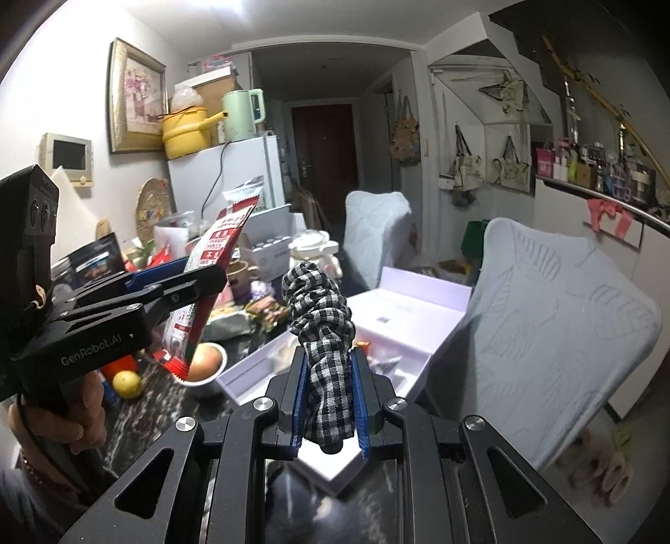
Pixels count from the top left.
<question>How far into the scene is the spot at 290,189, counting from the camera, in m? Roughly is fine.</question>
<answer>approximately 1.70 meters</answer>
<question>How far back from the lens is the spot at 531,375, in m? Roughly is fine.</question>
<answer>approximately 0.35 meters</answer>
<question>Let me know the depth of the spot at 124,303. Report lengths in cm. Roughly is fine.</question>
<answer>approximately 10 centimeters</answer>
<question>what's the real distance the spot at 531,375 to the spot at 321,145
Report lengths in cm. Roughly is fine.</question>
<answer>approximately 388 centimeters</answer>
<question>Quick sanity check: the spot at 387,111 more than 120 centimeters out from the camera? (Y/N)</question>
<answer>Y</answer>
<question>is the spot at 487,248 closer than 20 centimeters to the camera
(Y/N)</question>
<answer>N</answer>
